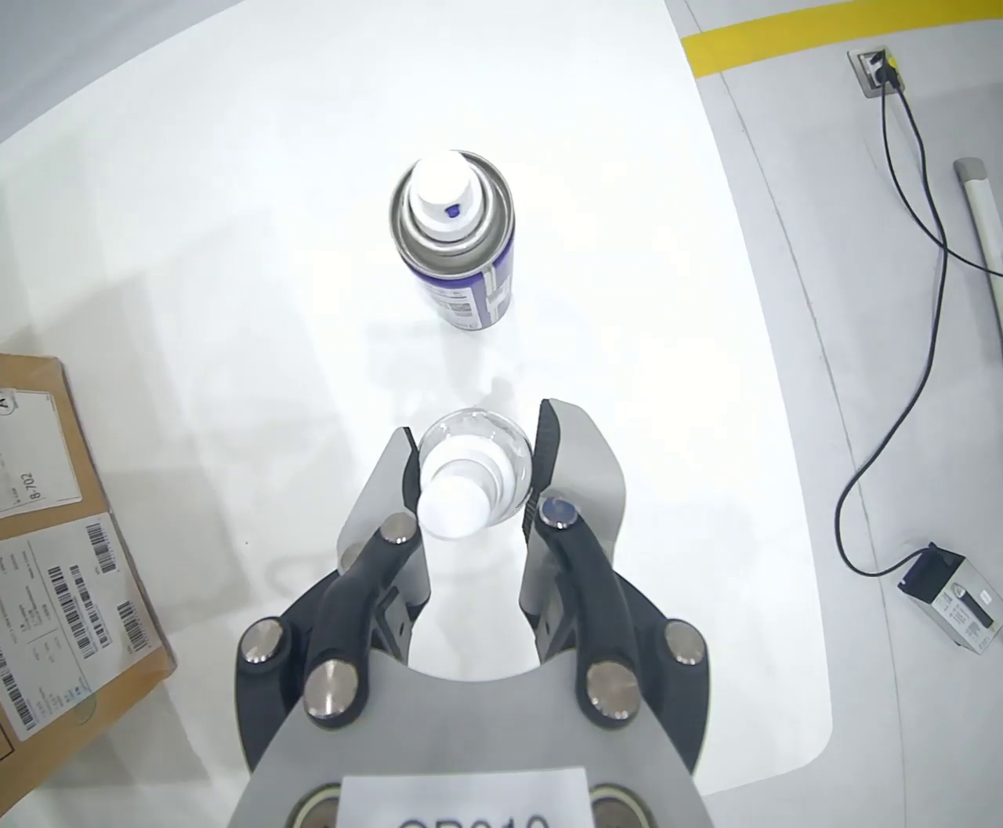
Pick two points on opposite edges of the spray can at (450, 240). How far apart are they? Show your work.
Physical size ≈ 3.9 cm
Opposite edges: (394, 240), (513, 240)
Size in pixels = 513 − 394 = 119 px
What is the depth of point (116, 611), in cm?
23.1
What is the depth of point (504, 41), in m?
0.208
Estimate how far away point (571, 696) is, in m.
0.058
